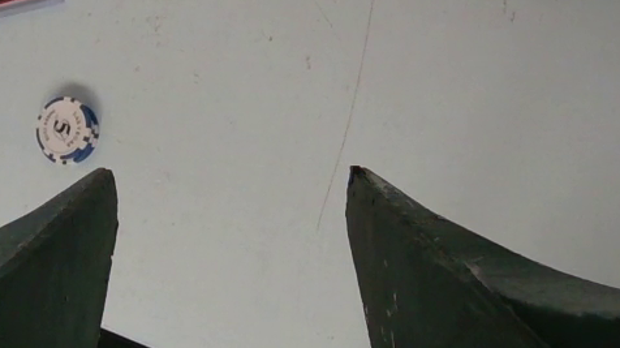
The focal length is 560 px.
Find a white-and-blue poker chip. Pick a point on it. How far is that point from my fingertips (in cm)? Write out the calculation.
Where the fingertips would meet: at (230, 180), depth ≈ 14.9 cm
White-and-blue poker chip: at (68, 127), depth ≈ 35.4 cm
Ahead = object depth − fingertip depth = 35.4 − 14.9 = 20.5 cm
Right of the fingertips ≈ -10.3 cm
Down from the fingertips ≈ -1.0 cm
Straight-line distance = √(ahead² + right² + down²) = √(20.5² + (-10.3)² + (-1.0)²) = 23.0 cm
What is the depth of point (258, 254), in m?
0.315
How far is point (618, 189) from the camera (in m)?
0.262
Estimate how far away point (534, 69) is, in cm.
28.0
